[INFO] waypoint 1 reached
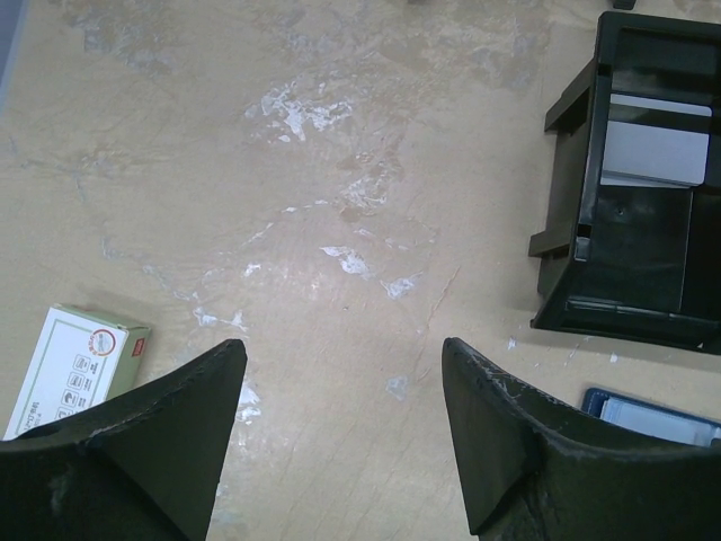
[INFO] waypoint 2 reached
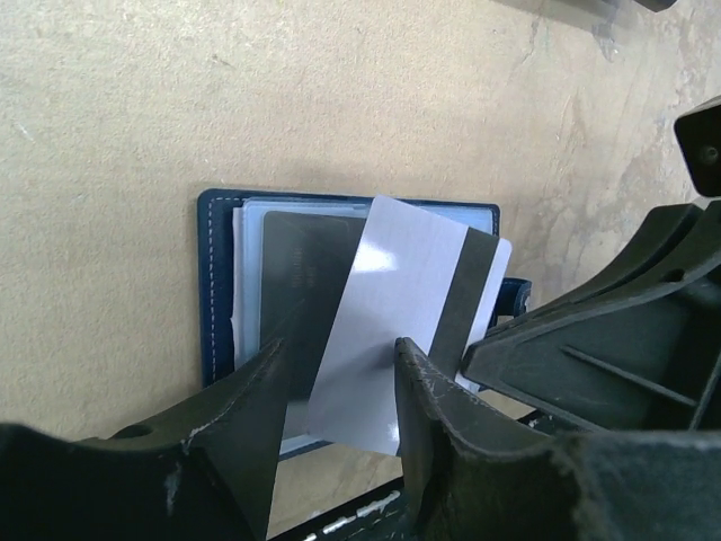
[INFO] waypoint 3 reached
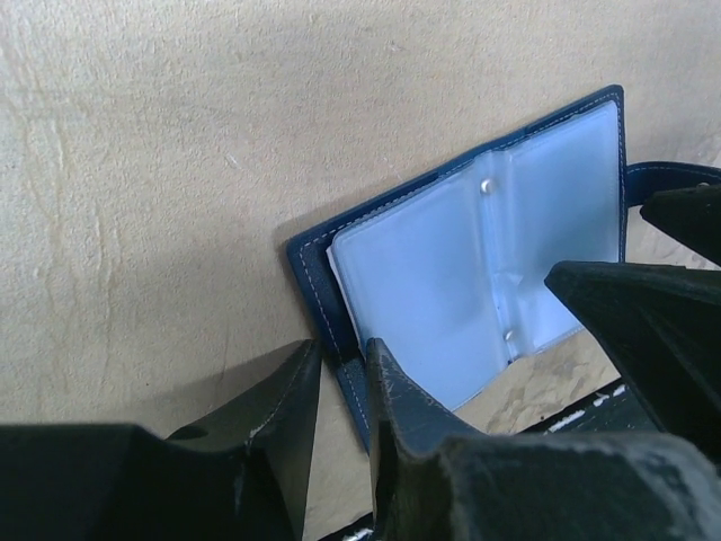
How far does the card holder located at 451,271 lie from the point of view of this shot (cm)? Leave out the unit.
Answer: 16.4
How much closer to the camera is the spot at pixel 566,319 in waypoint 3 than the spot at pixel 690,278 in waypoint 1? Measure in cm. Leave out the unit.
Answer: 9.5
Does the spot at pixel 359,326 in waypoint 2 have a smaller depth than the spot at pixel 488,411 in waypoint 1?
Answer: Nope.
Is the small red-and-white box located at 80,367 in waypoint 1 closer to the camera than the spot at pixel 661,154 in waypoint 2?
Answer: Yep.
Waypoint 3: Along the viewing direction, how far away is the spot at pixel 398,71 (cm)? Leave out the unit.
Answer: 13.7
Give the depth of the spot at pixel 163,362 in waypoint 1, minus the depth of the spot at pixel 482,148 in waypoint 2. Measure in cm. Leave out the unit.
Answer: 8.4
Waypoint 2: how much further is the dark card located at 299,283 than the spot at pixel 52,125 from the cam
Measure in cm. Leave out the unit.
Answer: 4.2
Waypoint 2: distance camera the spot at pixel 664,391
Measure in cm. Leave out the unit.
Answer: 15.2
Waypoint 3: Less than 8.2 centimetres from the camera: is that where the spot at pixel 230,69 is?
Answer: Nope.
